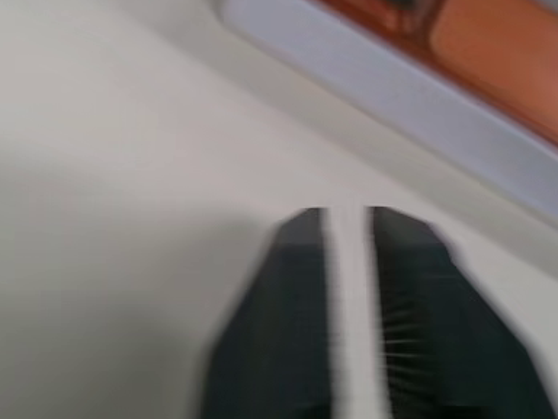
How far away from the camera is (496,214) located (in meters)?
0.165

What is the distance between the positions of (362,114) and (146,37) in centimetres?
6.6

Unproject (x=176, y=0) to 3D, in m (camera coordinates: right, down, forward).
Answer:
(-0.031, -0.064, 0.171)

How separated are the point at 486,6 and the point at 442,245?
0.133 meters

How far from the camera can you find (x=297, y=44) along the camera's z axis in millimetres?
160

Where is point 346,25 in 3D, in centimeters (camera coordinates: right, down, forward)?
(1.8, -5.0, 15.2)

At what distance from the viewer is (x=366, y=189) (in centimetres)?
15.3

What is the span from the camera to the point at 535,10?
195mm

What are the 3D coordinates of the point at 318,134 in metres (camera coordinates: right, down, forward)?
(0.011, -0.021, 0.159)

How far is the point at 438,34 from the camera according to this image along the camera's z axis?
162mm

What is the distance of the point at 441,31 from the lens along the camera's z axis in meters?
0.164

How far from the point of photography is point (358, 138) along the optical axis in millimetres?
163

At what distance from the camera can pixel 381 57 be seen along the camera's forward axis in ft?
0.500

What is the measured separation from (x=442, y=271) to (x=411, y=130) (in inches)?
3.71

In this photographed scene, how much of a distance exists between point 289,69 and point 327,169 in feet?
0.122

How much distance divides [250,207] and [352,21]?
60 mm

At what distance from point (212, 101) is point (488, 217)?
8.5cm

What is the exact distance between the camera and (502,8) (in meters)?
0.187
